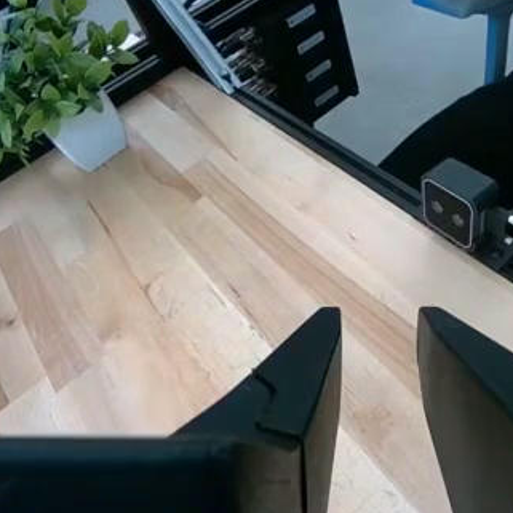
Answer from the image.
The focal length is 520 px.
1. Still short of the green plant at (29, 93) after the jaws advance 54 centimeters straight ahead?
nope
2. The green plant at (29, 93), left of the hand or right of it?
left
